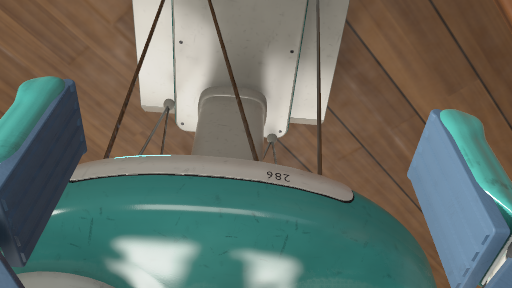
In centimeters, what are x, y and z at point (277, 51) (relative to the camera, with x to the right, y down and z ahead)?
(5.0, -21.5, 110.0)

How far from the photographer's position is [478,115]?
1464 mm

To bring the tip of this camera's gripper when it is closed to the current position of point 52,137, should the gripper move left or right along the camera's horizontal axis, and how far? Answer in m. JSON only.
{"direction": "left", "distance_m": 0.048}

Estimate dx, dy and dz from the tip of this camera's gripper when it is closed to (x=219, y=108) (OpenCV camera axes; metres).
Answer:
(-0.084, -0.078, 0.962)

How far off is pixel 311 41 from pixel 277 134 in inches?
10.14

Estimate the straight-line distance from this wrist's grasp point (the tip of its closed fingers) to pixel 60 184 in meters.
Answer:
0.054

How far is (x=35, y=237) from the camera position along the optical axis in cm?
11.0

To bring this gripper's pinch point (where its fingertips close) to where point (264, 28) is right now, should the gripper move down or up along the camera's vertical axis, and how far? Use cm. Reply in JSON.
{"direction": "up", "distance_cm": 25.5}

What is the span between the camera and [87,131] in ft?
5.042

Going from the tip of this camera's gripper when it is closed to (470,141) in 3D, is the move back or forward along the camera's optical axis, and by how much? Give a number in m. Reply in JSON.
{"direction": "back", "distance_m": 0.019}

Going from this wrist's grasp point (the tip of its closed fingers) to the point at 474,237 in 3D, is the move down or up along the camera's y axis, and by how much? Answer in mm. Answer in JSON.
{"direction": "down", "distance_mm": 25}

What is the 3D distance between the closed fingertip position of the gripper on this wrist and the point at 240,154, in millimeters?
840

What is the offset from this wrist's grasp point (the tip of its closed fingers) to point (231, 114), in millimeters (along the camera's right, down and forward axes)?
(-55, -63, 946)

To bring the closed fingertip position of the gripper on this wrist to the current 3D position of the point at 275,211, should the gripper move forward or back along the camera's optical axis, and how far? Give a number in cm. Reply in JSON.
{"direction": "forward", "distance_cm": 27.5}

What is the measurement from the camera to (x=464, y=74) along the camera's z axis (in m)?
1.375

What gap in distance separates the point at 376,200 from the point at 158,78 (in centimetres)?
91.7

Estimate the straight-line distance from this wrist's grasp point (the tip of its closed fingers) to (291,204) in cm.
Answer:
29.0

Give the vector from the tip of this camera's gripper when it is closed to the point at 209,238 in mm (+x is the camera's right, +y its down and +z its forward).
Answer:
(-40, 87, 277)

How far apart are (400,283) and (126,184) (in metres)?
0.270

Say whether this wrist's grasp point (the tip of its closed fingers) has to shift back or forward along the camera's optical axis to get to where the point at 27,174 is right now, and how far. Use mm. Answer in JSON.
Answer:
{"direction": "back", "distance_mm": 33}
